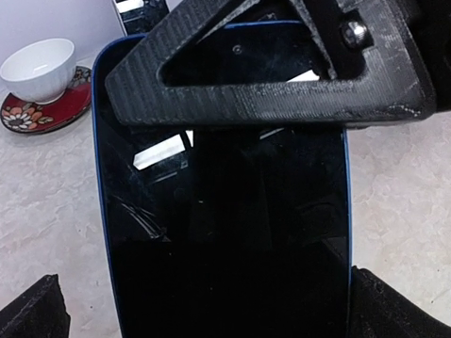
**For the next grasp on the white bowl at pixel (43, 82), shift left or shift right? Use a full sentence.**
To line up with the white bowl at pixel (43, 82), the gripper must shift left.

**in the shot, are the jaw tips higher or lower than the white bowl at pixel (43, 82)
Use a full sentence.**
In the shot, the jaw tips appear lower than the white bowl at pixel (43, 82).

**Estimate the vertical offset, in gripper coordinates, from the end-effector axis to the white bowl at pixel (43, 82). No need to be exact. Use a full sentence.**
In the gripper frame, the vertical correction needed to align with the white bowl at pixel (43, 82) is 3 centimeters down.

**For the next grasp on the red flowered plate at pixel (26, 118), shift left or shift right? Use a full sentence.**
To line up with the red flowered plate at pixel (26, 118), the gripper must shift left.

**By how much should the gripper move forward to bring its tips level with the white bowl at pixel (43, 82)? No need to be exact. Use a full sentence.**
For the fingertips to be even with the white bowl at pixel (43, 82), the arm must advance 33 centimeters.

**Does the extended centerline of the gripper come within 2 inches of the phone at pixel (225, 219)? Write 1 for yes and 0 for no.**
1

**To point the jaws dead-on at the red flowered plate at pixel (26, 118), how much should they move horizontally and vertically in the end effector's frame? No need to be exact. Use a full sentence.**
In gripper coordinates, pointing the fingers straight at the red flowered plate at pixel (26, 118) calls for a shift of 25 centimeters left and 9 centimeters down.

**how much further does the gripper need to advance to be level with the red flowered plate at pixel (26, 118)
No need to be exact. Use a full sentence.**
The gripper's remaining advance to be level with the red flowered plate at pixel (26, 118) is 34 centimeters.

